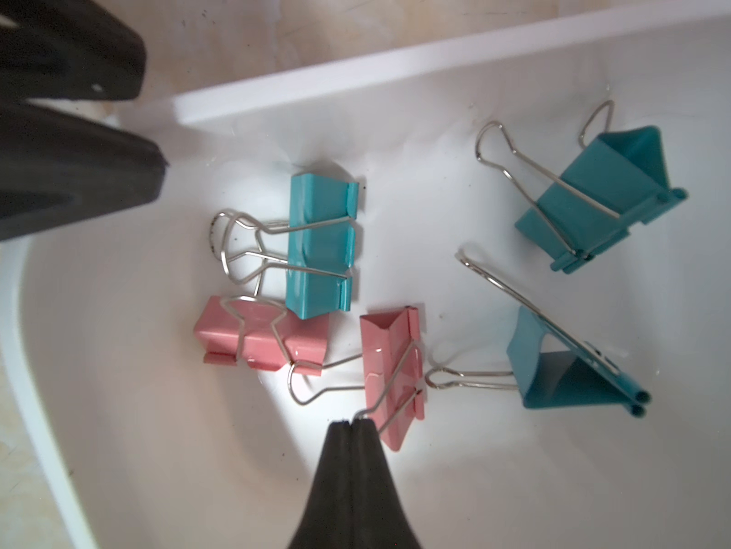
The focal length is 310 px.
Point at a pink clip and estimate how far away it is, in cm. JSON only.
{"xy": [264, 317], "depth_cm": 13.1}
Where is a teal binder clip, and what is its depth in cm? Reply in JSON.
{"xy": [611, 191], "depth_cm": 9.8}
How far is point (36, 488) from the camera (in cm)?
15.0
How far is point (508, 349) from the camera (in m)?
0.146
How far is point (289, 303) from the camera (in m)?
0.125
